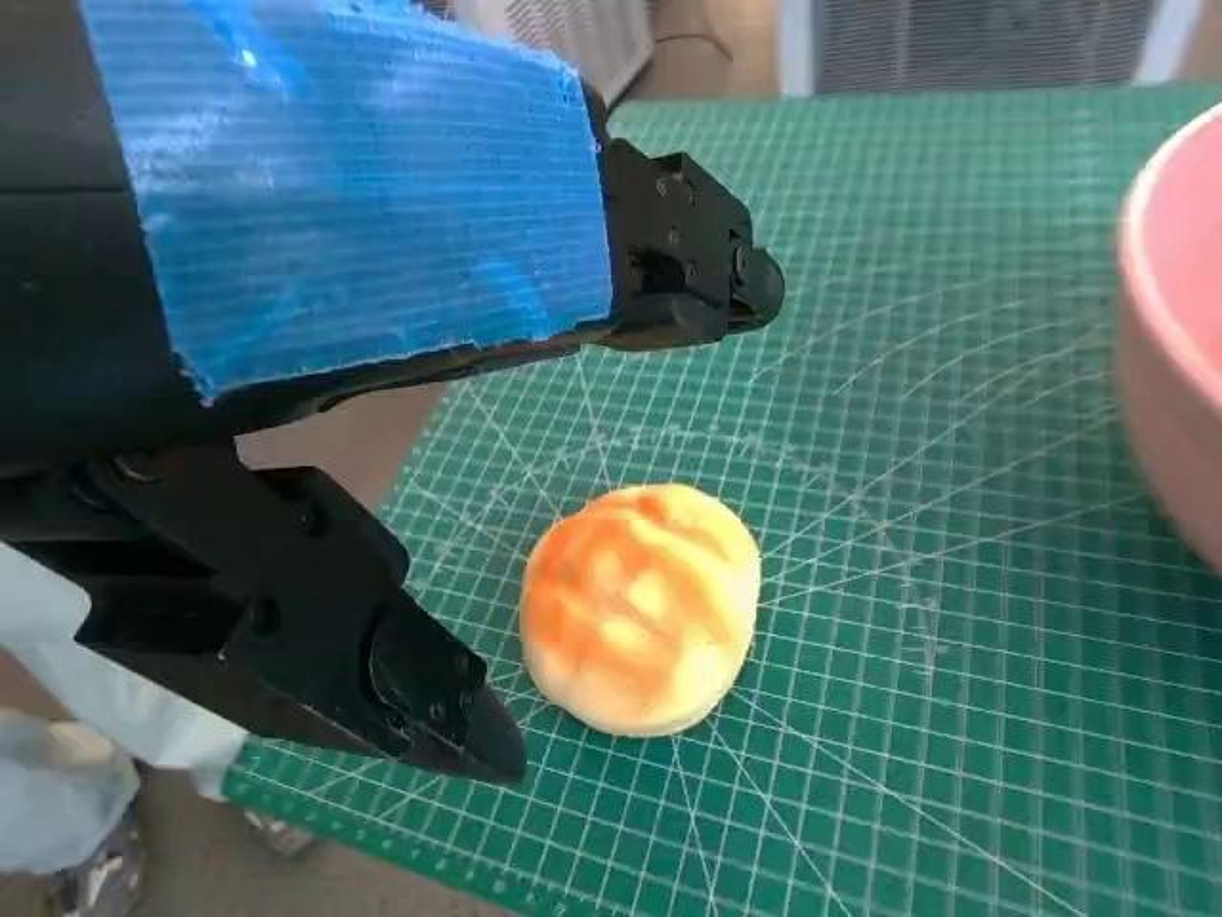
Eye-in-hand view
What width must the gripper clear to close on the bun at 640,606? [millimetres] about 70 millimetres
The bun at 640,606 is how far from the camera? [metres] about 0.207 metres
